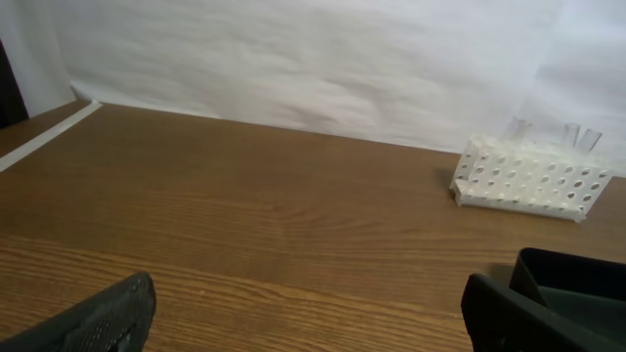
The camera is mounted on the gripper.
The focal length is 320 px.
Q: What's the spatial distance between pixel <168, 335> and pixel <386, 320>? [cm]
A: 18.6 cm
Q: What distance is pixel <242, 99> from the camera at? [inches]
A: 24.1 in
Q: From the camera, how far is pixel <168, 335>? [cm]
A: 25.4 cm
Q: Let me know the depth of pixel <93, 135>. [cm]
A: 52.9 cm
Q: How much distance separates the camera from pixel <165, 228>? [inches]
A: 14.2 in
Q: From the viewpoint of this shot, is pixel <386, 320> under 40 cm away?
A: yep
